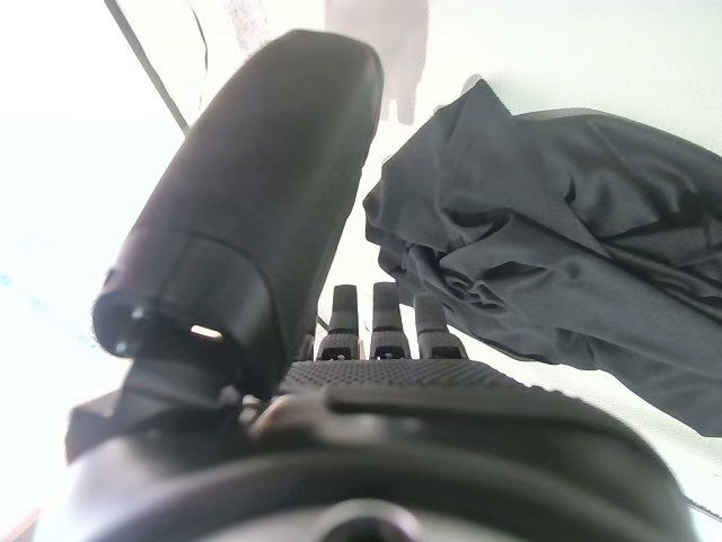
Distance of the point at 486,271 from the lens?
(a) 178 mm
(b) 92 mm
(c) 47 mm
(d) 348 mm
d
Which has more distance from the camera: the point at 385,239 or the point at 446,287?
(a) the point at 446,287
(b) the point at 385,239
b
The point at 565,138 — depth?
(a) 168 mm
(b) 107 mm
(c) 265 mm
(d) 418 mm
c
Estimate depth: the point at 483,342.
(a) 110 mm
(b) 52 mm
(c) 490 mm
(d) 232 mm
c
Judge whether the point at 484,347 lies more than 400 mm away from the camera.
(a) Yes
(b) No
a
